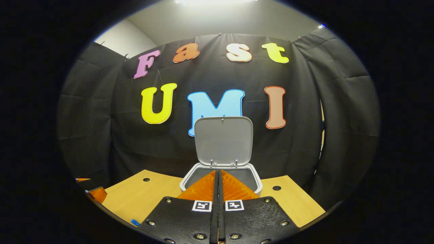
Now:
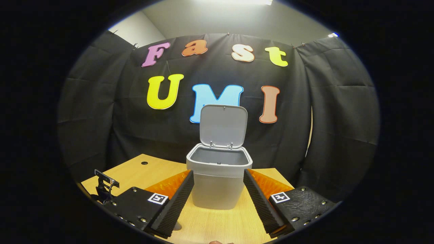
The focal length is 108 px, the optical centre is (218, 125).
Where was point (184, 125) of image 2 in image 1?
[184, 138]
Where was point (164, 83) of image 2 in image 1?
[158, 95]
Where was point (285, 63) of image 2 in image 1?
[286, 60]
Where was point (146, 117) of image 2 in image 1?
[144, 132]
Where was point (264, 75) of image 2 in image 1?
[266, 74]
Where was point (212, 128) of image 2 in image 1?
[211, 145]
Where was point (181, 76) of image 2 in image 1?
[174, 85]
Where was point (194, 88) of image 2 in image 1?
[189, 97]
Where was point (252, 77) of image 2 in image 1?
[252, 79]
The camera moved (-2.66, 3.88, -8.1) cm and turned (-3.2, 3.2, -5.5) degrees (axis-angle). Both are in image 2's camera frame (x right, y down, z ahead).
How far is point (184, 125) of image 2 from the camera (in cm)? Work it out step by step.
In image 1: (184, 138)
Lens distortion: small
With the camera's turn undone = (184, 138) rotated by (3.2, -3.2, 5.5) degrees = (177, 128)
Parallax in x = 177 − 184 = -7 px, too small to triangulate
Estimated depth ≈ 72.1 cm
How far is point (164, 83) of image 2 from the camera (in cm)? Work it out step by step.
In image 1: (158, 95)
Lens distortion: too large to triangulate
Estimated depth ≈ 68.8 cm
